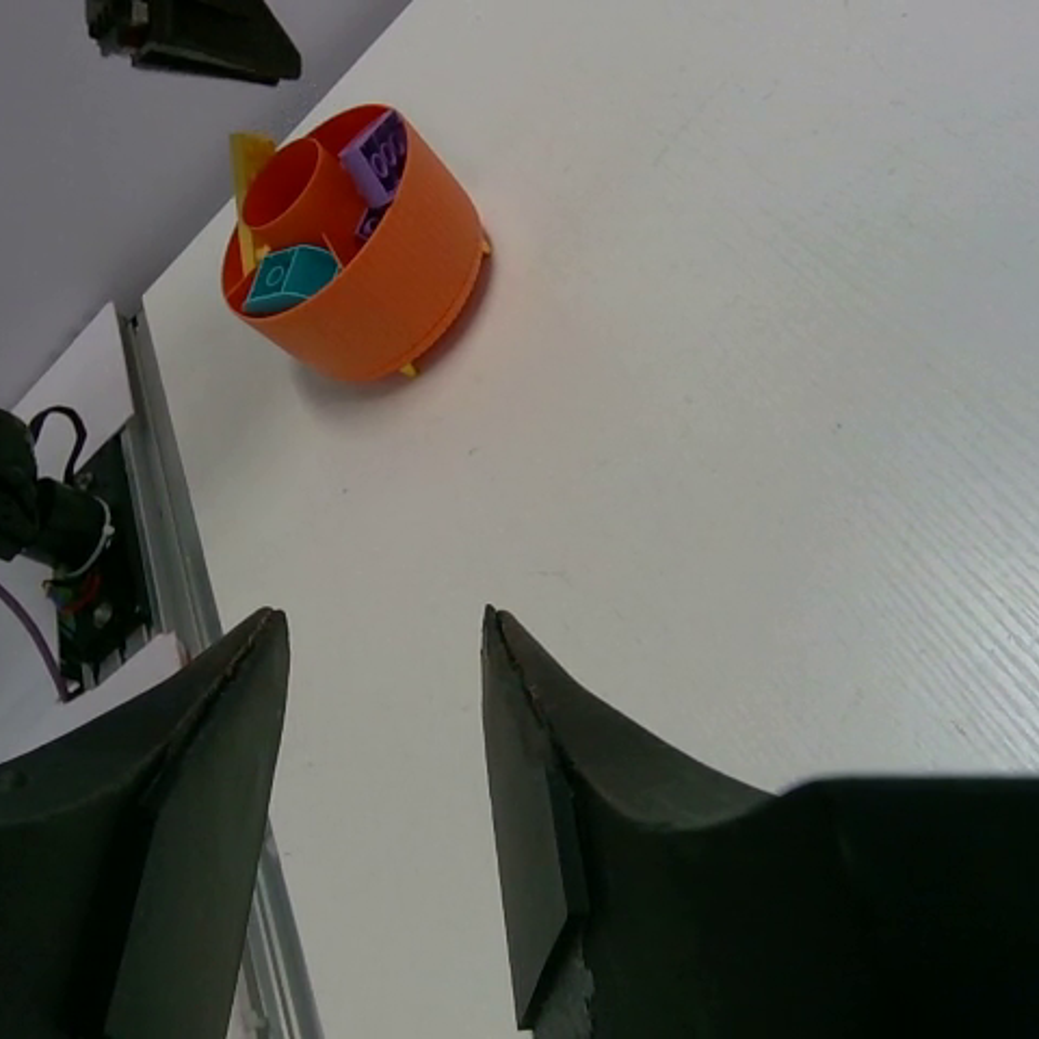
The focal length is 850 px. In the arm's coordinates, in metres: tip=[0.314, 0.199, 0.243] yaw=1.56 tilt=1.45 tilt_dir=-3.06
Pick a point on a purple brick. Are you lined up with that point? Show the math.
Purple brick: at (373, 156)
Going straight down, the gripper lands at: (759, 835)
Offset right in the image ~ -0.105 m
Offset up in the image ~ 0.338 m
Image right, in the arm's axes = (cos(yaw), sin(yaw)) = (cos(1.56), sin(1.56)) = (0.011, 1.000)
Image up, in the arm's axes = (-sin(yaw), cos(yaw)) = (-1.000, 0.011)
Move = offset right * image right + offset up * image up = -0.105 * (0.011, 1.000) + 0.338 * (-1.000, 0.011) = (-0.339, -0.101) m
New position = tip + move = (0.314, 0.199) + (-0.339, -0.101) = (-0.025, 0.098) m
Distance to move = sqrt((-0.339)**2 + (-0.101)**2) = 0.354 m
Lined up (within 0.02 m)? 0.354 >= 0.02, so no
